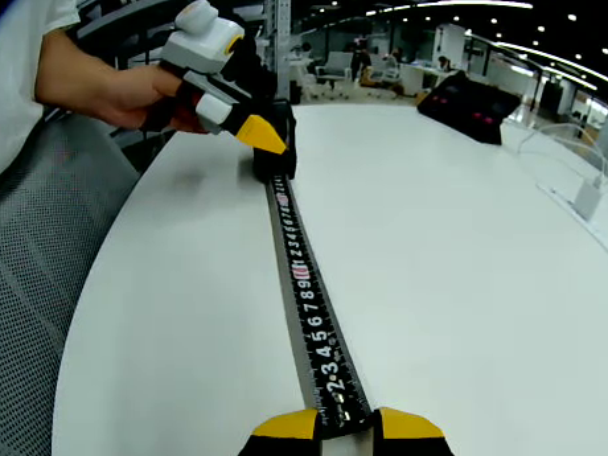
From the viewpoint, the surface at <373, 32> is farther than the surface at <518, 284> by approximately 446.2 centimetres.
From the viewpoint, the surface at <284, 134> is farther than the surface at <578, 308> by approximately 15.1 centimetres.
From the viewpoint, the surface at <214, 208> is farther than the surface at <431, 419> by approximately 17.5 centimetres.
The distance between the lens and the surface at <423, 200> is 27.5 centimetres.
